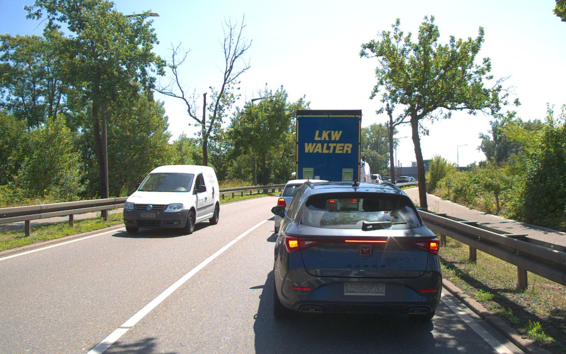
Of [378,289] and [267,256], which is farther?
[267,256]

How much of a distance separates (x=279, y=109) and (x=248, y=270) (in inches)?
1288

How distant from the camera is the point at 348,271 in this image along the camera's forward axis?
14.4 ft

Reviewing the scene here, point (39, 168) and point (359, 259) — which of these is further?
point (39, 168)

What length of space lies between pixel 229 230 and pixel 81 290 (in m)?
7.40

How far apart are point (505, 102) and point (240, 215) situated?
401 inches

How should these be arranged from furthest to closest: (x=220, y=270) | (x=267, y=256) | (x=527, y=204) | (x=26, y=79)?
(x=26, y=79) > (x=527, y=204) > (x=267, y=256) > (x=220, y=270)

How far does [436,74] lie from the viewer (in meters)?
15.2

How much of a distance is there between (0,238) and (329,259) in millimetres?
9978

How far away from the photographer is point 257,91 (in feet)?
135

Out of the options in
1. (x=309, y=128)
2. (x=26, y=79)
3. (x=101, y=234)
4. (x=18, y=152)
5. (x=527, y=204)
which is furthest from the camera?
(x=26, y=79)

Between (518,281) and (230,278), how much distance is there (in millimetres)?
4108

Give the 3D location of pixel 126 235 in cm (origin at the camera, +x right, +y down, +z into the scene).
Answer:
(-399, 142, 1263)

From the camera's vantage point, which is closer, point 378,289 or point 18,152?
point 378,289

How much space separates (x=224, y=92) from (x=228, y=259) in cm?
2090

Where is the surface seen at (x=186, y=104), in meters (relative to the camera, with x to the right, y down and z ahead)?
(-5.41, -3.87, 27.68)

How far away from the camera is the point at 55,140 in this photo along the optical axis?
84.4 feet

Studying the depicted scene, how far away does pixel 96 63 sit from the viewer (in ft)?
51.7

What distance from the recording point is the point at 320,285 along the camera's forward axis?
14.5ft

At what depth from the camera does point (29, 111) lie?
38582mm

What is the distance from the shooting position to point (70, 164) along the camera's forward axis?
26.2 meters

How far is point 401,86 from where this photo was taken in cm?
1595

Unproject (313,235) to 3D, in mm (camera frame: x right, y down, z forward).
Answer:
(277, 513, 4539)
